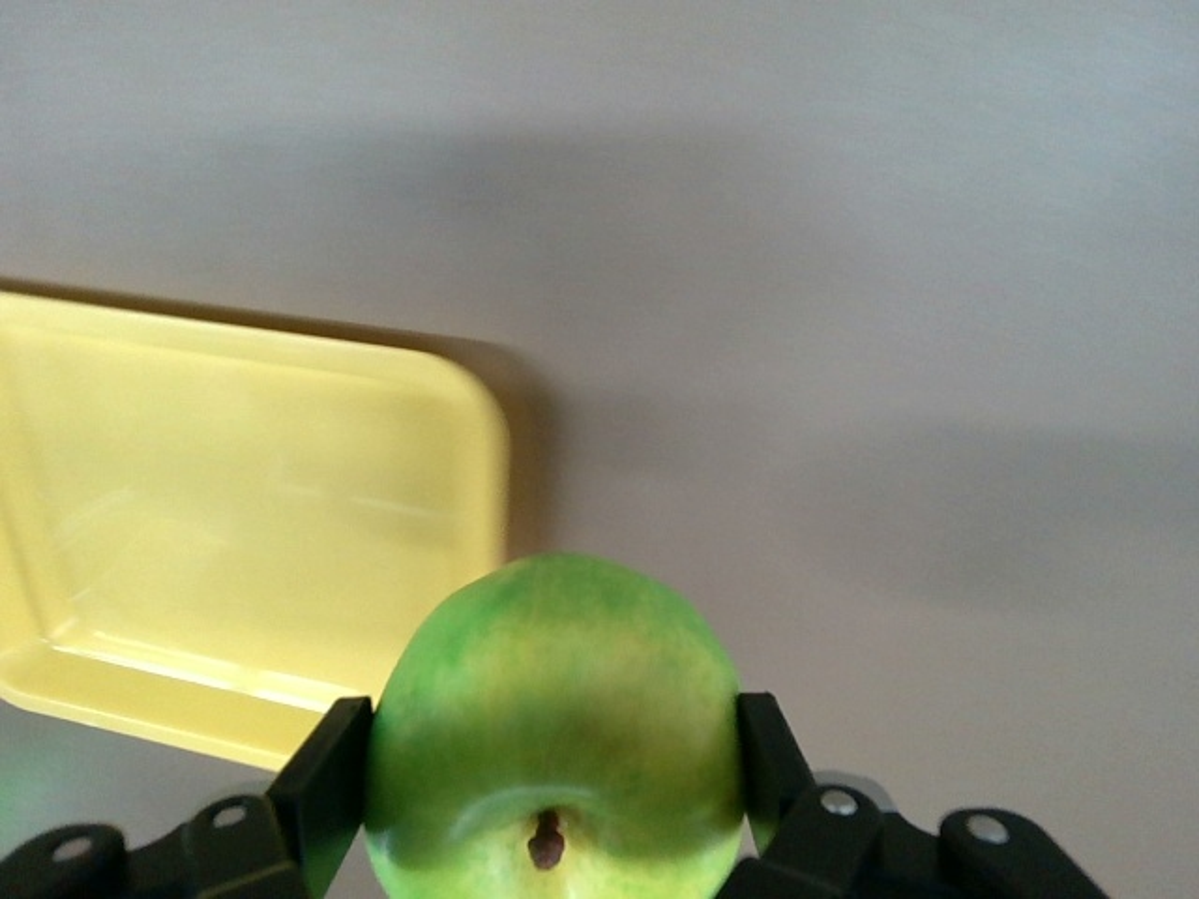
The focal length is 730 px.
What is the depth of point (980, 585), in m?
0.313
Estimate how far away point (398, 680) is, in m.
0.143
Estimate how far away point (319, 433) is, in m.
0.342
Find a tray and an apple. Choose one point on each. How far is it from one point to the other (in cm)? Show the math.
Tray: at (244, 506), depth ≈ 36.9 cm
Apple: at (555, 753), depth ≈ 12.6 cm
Difference in the image plane ≈ 17.7 cm
Depth difference = 36.9 - 12.6 = 24.3 cm
Distance = √(difference in the image plane² + depth difference²) = √(17.7² + 24.3²) = 30.1 cm
